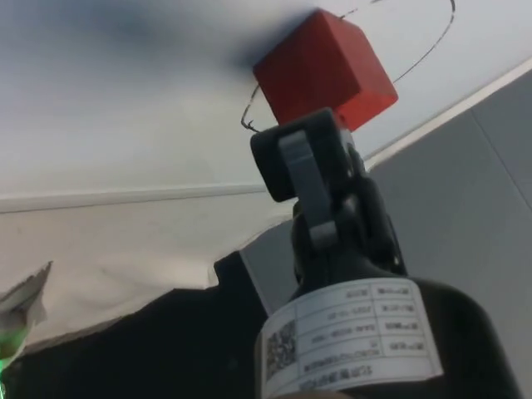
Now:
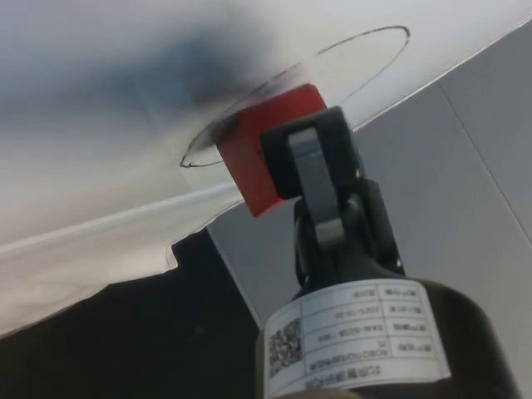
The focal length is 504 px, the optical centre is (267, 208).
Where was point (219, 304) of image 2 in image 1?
[256, 341]
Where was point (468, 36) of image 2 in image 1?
[509, 37]
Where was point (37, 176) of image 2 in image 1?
[132, 90]
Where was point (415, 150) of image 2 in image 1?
[458, 194]
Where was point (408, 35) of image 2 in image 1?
[454, 10]
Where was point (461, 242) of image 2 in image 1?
[507, 289]
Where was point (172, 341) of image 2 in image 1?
[208, 372]
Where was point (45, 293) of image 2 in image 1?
[98, 287]
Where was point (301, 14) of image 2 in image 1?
out of view
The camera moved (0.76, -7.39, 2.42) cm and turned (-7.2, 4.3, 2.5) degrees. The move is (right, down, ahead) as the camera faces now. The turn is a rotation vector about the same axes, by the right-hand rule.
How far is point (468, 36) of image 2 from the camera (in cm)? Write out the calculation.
Same point in image 1: (509, 37)
Lens distortion: small
Corrected for the turn = (509, 37) rotated by (7.2, -4.3, -2.5) degrees = (466, -40)
Shift in y = -40 − 36 = -76 px
Pixels from centre = -40 − 208 = -248 px
Depth = (focal length × move down − pixels from centre × move ahead) / shift = (504 × (-7.39) − (-248) × 2.42) / (-76) = (-3724.56 − (-600.16)) / (-76) = -3124.4 / (-76) = 41.1 cm
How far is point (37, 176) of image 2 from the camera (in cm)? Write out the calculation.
Same point in image 1: (132, 90)
Lens distortion: small
Corrected for the turn = (132, 90) rotated by (7.2, -4.3, -2.5) degrees = (78, 24)
Shift in y = 24 − 176 = -152 px
Pixels from centre = 24 − 208 = -184 px
Depth = (focal length × move down − pixels from centre × move ahead) / shift = (504 × (-7.39) − (-184) × 2.42) / (-152) = (-3724.56 − (-445.28)) / (-152) = -3279.28 / (-152) = 21.6 cm
